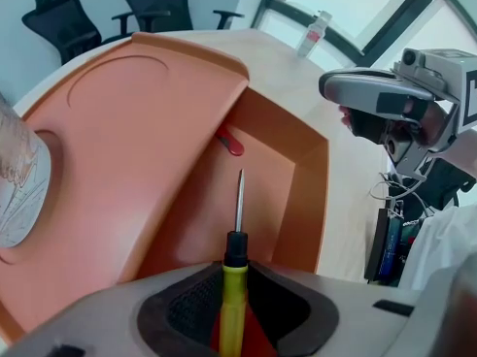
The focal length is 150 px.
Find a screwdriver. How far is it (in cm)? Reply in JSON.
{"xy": [233, 275], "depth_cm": 9.4}
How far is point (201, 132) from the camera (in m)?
0.078
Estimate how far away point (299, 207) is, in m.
0.132
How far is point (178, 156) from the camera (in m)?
0.069
